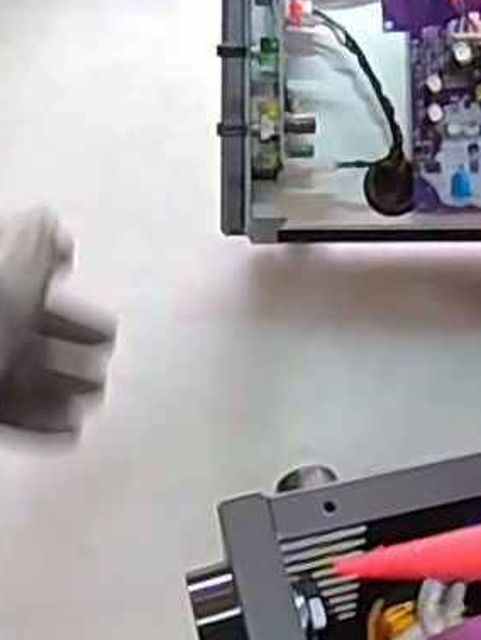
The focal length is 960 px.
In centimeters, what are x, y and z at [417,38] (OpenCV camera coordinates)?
(7.8, -12.4, 41.0)

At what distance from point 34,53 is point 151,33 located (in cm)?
8.1

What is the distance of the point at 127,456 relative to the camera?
0.476m

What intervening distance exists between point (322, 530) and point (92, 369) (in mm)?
135

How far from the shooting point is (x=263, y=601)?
0.279m

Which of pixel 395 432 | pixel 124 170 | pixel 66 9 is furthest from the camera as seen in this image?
pixel 66 9

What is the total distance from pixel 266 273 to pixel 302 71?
0.139 metres

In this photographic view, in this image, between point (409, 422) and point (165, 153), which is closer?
point (409, 422)

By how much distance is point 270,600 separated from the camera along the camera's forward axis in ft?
0.917

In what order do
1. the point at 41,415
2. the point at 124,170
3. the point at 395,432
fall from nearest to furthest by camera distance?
the point at 41,415, the point at 395,432, the point at 124,170

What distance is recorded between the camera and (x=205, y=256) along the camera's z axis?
0.547 metres

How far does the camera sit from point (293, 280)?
53.3cm

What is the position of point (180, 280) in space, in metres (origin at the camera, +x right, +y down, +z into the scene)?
(-0.033, -0.022, 0.537)

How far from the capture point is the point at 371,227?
1.396 feet

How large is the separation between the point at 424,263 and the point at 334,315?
0.205 ft

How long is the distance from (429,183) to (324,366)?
5.14 inches

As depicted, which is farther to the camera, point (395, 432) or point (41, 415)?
point (395, 432)

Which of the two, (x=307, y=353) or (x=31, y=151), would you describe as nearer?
(x=307, y=353)

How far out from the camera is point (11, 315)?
0.318m

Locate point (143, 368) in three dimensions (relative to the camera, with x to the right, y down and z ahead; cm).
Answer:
(-5.0, 2.5, 50.2)

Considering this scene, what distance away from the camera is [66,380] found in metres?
0.383

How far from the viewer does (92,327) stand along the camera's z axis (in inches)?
15.24

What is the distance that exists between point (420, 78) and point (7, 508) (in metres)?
0.275
